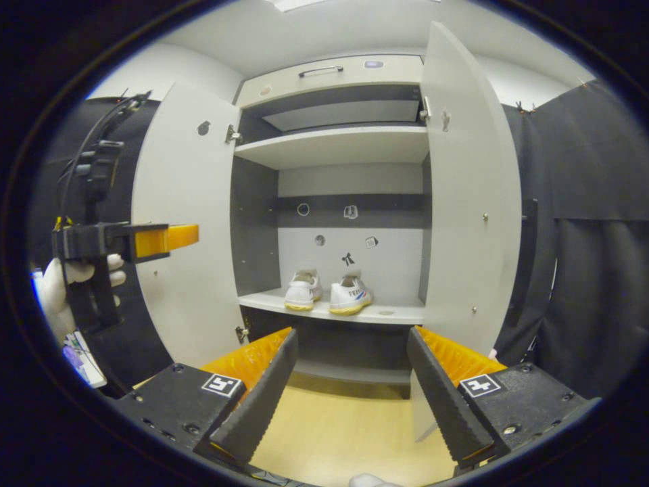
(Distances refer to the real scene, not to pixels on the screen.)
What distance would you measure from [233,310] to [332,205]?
0.457 m

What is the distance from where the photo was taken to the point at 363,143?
1.496 feet

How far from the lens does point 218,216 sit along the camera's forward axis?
0.462 meters

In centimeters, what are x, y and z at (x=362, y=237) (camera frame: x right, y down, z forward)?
(11.6, -2.3, 66.7)

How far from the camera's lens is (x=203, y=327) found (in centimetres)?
39.2

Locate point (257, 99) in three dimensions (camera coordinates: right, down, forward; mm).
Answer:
(-200, -444, 444)

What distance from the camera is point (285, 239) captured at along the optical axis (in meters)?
0.745

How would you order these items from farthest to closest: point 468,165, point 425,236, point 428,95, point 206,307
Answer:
1. point 425,236
2. point 206,307
3. point 428,95
4. point 468,165

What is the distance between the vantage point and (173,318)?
31.8cm

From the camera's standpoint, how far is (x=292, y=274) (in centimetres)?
74.8

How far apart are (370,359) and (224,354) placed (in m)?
0.395

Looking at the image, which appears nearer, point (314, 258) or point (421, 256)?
point (421, 256)

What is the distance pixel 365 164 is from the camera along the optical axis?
63.6 cm

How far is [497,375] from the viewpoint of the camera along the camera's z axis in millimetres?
54

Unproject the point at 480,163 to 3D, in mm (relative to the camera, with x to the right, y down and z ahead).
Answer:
(153, -94, 162)

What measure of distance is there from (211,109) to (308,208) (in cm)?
47.0

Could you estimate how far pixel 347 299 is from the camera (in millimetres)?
433

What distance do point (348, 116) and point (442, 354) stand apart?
72.2cm

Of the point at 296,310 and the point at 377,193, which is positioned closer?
the point at 296,310

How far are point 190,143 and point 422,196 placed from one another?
637mm

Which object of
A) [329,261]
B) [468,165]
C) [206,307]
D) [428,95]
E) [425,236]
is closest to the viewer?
[468,165]

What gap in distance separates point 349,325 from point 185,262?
600 mm

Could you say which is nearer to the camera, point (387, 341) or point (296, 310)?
point (296, 310)
